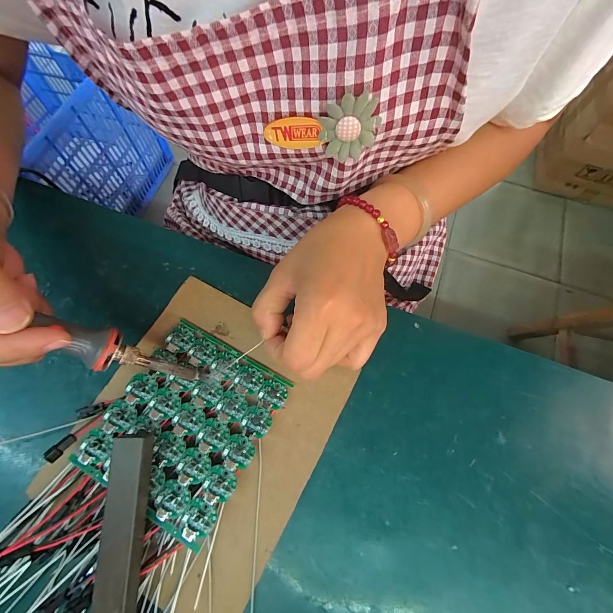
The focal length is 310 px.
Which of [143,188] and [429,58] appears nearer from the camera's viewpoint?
[429,58]

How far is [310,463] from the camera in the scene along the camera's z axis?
222 mm

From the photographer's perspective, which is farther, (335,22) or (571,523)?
(571,523)

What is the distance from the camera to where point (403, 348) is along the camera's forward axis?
0.25 meters

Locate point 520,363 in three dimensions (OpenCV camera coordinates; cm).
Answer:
(17.2, 4.6, 24.5)

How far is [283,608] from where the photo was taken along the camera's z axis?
0.20 m

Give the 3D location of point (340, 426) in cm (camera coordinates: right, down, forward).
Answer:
(2.6, 9.2, 23.4)

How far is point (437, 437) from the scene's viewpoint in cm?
23.0

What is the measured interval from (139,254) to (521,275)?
1.22 metres

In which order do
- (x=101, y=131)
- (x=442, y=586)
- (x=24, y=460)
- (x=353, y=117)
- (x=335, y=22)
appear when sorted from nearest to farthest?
1. (x=335, y=22)
2. (x=353, y=117)
3. (x=442, y=586)
4. (x=24, y=460)
5. (x=101, y=131)

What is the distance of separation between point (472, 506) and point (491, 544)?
0.02 metres

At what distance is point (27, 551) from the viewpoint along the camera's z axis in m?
0.19

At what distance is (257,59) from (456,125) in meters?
0.13

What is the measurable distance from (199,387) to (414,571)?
19.4 cm

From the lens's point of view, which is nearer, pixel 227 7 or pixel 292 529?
pixel 227 7

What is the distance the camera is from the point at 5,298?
0.496 ft

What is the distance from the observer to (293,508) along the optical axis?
214 millimetres

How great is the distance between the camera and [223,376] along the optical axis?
0.773ft

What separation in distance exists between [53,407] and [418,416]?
0.28 metres

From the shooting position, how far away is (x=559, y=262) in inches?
43.11

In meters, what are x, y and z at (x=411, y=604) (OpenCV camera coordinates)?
(0.068, 0.194, 0.199)

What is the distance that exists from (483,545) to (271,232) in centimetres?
31.1

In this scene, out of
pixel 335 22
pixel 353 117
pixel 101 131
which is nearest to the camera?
pixel 335 22
